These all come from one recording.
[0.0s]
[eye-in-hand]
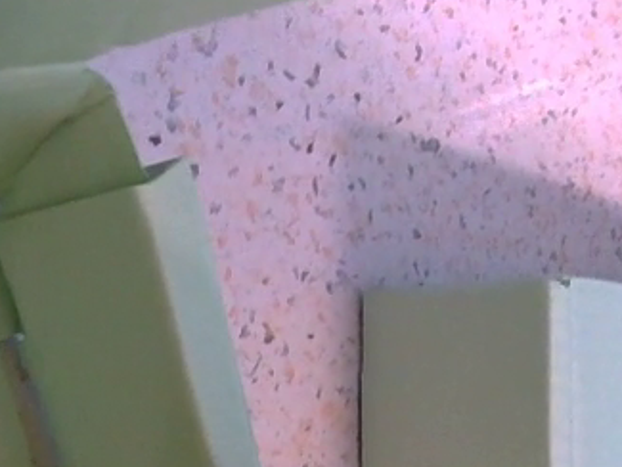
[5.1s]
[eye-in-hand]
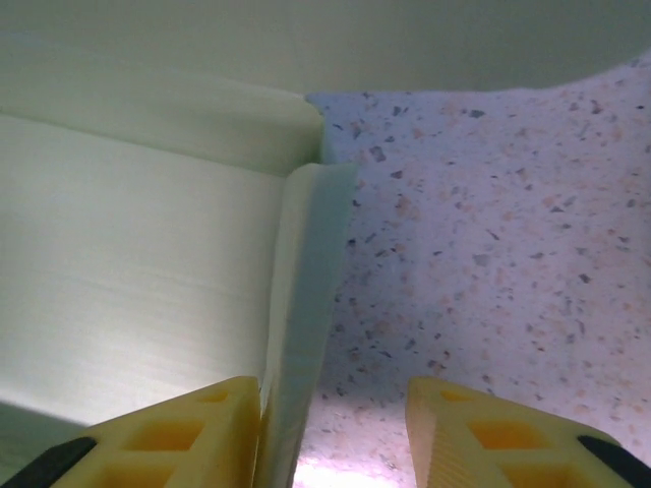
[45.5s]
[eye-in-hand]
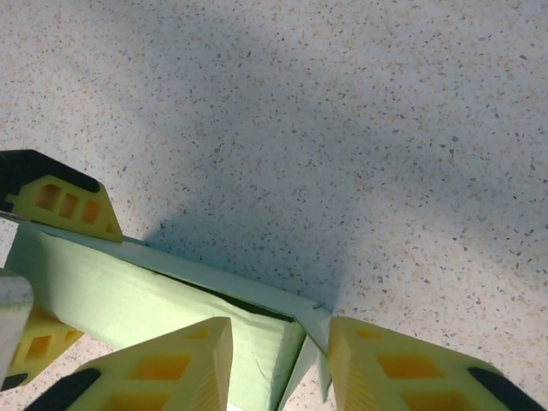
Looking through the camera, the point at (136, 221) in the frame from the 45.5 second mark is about 273mm away.
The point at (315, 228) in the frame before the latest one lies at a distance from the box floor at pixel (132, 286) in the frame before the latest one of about 56mm.
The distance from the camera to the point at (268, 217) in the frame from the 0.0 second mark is 137mm.
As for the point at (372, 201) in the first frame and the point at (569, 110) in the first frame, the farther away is the point at (569, 110) in the first frame.
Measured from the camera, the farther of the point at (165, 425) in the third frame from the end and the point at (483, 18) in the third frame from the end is the point at (483, 18) in the third frame from the end.
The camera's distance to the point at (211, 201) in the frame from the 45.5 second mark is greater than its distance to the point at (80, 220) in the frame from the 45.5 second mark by 104mm.
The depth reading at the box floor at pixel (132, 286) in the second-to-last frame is 115mm.
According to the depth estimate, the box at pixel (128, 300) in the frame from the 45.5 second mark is 140mm from the camera.
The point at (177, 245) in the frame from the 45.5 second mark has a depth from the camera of 259mm.
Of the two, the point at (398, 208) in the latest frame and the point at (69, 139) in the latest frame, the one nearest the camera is the point at (398, 208) in the latest frame.
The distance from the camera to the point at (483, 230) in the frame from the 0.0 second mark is 190mm.
